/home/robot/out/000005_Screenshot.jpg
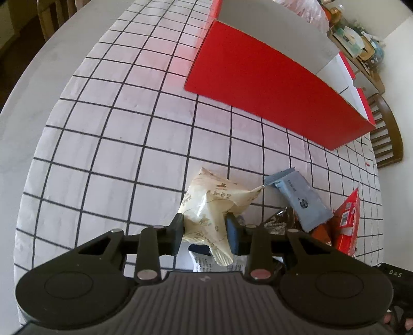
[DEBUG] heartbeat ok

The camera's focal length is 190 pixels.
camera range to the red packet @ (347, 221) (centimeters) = 17.5
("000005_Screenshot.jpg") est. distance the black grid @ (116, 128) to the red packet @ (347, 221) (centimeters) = 27.8
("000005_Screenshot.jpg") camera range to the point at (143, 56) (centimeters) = 22.3
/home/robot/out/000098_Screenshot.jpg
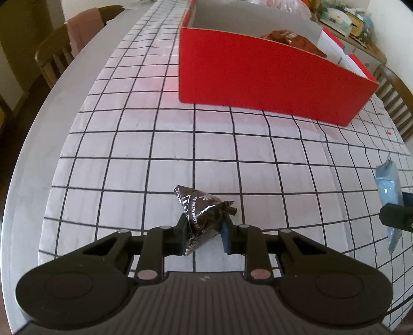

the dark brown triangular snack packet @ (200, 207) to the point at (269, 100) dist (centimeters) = 17.7
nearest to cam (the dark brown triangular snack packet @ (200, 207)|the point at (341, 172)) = dark brown triangular snack packet @ (200, 207)
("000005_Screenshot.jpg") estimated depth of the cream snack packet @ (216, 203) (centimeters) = 13.8
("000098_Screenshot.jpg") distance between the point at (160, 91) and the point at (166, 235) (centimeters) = 21.8
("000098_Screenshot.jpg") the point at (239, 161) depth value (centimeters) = 20.8
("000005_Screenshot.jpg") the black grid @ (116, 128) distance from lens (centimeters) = 18.4
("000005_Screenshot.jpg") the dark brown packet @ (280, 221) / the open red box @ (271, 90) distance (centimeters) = 14.4
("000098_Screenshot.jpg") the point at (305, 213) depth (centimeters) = 18.6
